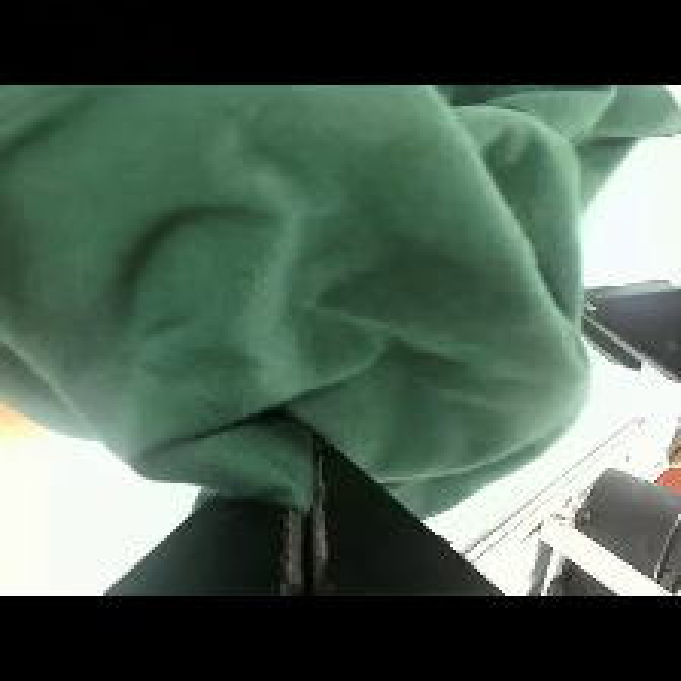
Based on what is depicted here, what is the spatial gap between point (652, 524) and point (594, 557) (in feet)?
0.181

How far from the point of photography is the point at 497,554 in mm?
524

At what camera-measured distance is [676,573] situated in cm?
58.8

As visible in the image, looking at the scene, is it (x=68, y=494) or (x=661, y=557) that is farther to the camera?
(x=661, y=557)

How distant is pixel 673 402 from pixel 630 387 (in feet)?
0.660

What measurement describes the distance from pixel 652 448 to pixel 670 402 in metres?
0.055

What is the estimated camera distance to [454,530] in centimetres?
45.0

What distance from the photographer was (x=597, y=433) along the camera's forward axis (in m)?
0.629

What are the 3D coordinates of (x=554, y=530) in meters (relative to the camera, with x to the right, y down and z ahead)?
(0.197, 0.148, 0.607)

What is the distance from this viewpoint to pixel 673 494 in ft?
2.090

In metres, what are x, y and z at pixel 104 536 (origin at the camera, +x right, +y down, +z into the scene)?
(-0.065, 0.057, 0.224)

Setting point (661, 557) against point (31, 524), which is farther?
point (661, 557)

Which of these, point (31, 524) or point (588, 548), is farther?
point (588, 548)

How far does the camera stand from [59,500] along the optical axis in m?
0.208

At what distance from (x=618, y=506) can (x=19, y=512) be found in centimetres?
56.4

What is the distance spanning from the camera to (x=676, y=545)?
58.9cm

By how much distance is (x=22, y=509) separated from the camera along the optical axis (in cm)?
19.9

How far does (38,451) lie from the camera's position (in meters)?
0.197

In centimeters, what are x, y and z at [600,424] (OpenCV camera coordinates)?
(24.3, 6.2, 62.7)
